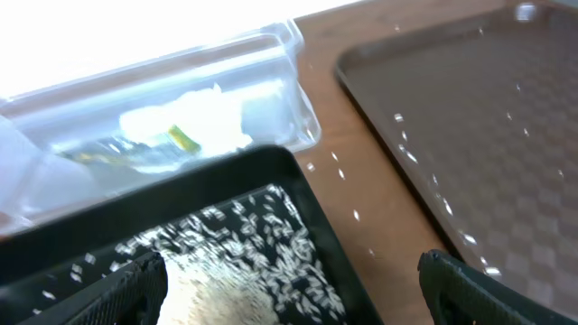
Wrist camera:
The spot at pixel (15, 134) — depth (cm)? The distance from the camera to the spot at pixel (15, 134) is 31.5 cm.
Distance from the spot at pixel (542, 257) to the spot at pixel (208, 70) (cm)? The actual distance between the spot at pixel (208, 70) and the spot at pixel (542, 257) is close to 34.1 cm.
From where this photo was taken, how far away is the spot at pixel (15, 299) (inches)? From the viewpoint of this photo, the spot at pixel (15, 299) is 8.7 in away.
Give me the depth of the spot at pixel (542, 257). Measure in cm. The depth of the spot at pixel (542, 257) is 17.9 cm.
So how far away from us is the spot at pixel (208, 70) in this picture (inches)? The spot at pixel (208, 70) has a depth from the camera of 13.3 in.
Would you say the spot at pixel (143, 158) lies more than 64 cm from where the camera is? No
